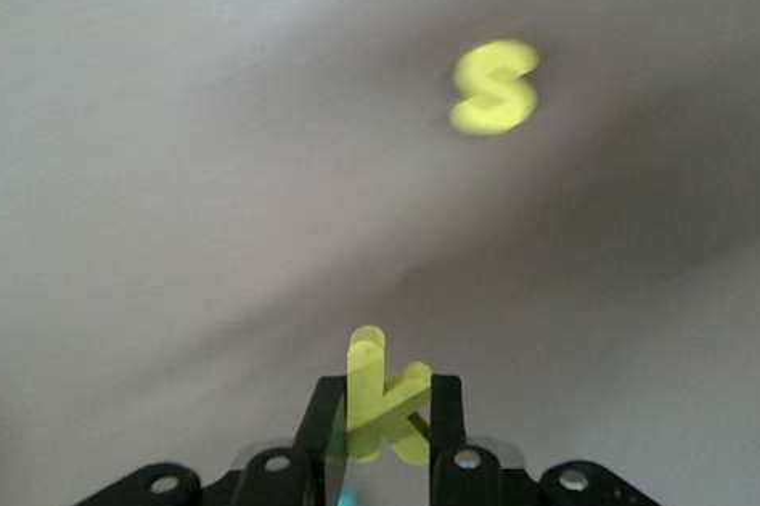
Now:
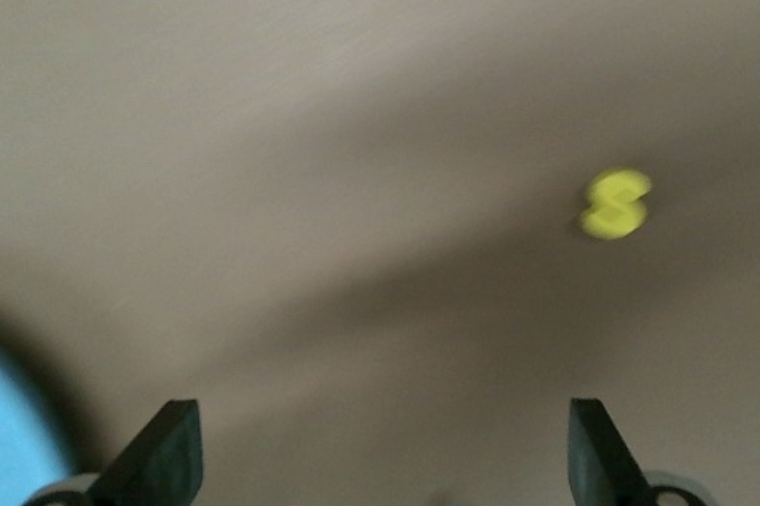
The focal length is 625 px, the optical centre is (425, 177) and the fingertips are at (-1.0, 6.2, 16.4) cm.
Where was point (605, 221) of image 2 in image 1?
[481, 111]
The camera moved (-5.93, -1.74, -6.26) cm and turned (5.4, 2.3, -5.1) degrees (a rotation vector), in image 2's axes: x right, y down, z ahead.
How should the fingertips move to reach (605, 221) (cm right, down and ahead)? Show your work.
In image 1: (481, 111)
Lens distortion: small
Corrected for the turn = (481, 111) rotated by (-5.4, -2.3, 5.1) degrees = (459, 174)
Shift in x = 459 - 605 = -146 px
Pixels from centre = 459 - 425 = 34 px
Depth = (focal length · move right - pixels from centre · move ahead) / shift = (625 · (-5.93) - 34 · (-6.26)) / (-146) = (-3706.25 - (-212.84)) / (-146) = -3493.41 / (-146) = 23.9 cm
Right of the camera = (x - centre x) · depth / focal length = (605 - 425) · 23.9 / 625 = 6.9 cm
Down from the camera = (y - centre y) · depth / focal length = (221 - 177) · 23.9 / 625 = 1.7 cm
From the fingertips = (right, down, depth) - fingertips = (6.9, 1.7, 23.9) - (-1.0, 6.2, 16.4) = (7.9, -4.5, 7.5) cm
Between the fingers? no
